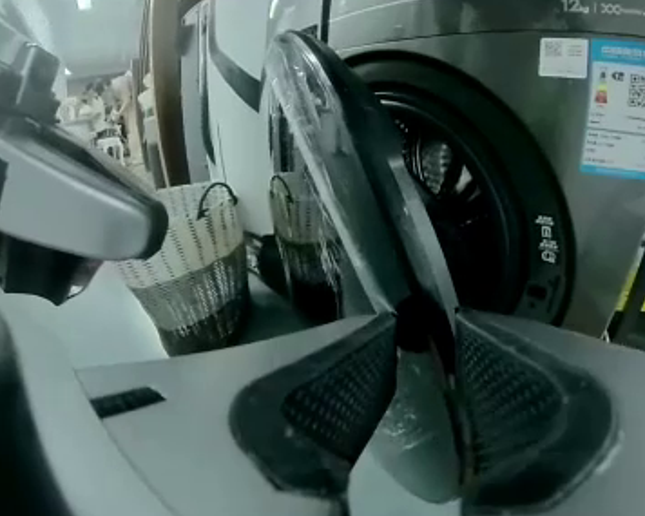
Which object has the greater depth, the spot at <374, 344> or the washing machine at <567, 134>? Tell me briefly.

The washing machine at <567, 134> sits farther back.

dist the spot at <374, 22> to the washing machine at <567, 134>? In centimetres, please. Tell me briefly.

My estimate is 23.9 centimeters.

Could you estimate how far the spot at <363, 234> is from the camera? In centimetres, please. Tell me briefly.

The camera is 11.7 centimeters from the spot at <363, 234>.

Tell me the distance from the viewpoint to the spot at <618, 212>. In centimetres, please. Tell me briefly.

About 13.3 centimeters from the camera.

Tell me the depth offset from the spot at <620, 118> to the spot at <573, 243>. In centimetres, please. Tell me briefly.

My estimate is 7.5 centimeters.

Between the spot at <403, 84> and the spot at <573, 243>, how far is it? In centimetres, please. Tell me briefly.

The distance is about 23.9 centimeters.

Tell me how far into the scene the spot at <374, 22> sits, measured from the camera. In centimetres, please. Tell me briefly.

22.7 centimeters or so.

